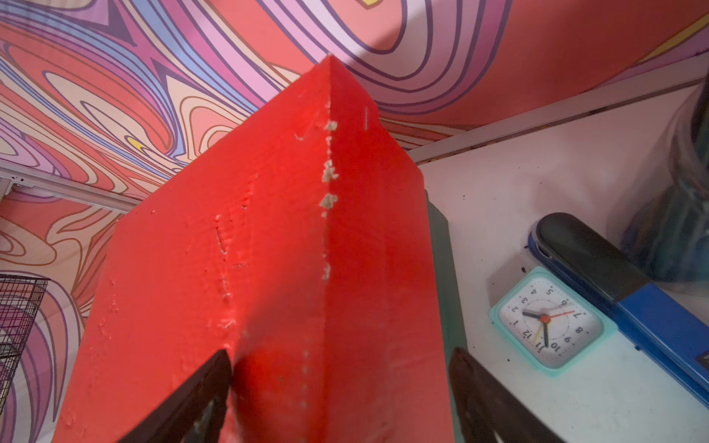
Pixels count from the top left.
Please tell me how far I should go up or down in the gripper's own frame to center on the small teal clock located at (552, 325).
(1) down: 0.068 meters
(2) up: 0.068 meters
(1)
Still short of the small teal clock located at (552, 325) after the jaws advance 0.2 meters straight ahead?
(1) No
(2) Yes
(1)
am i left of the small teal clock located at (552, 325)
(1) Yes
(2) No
(1)
